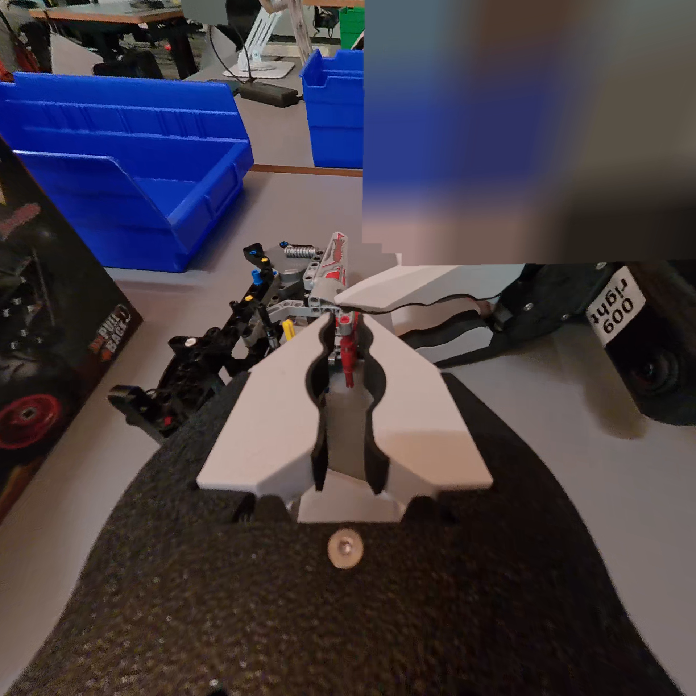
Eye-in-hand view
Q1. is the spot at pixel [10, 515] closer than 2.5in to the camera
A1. no

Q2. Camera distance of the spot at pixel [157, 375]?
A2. 8.3in

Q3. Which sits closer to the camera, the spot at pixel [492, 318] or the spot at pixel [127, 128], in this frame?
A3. the spot at pixel [492, 318]

